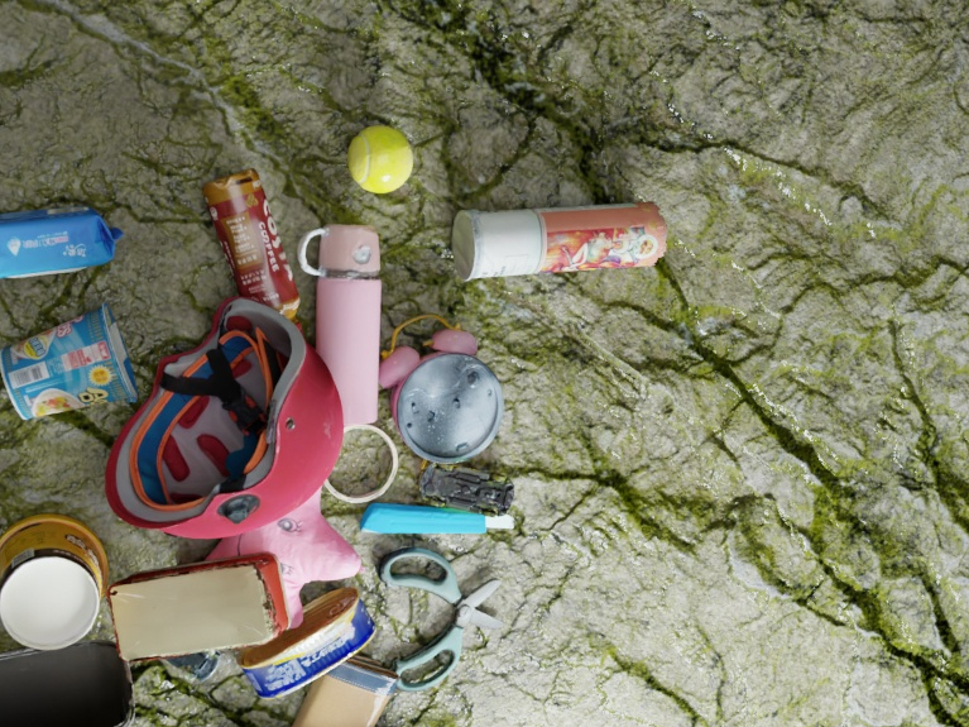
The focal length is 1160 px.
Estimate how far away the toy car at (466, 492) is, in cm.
126.3
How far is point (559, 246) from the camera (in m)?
1.17
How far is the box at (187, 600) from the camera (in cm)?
114.1
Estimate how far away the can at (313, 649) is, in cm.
123.1
